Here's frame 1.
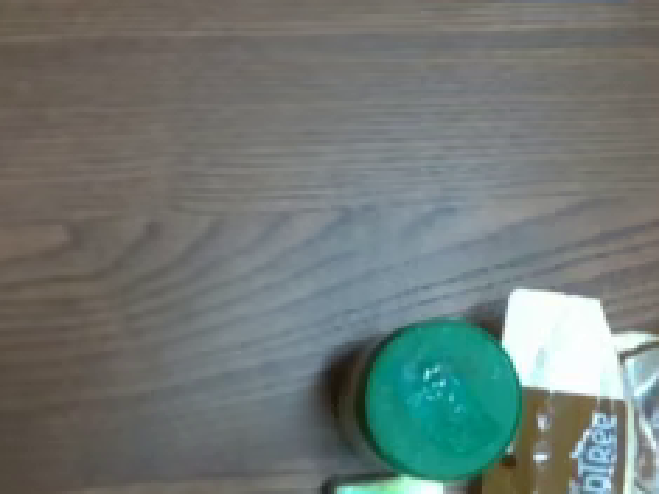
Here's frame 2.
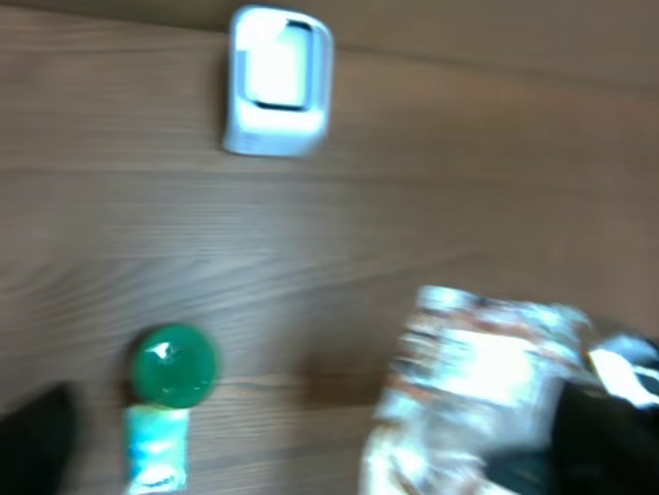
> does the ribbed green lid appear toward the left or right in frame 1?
right
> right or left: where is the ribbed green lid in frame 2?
left
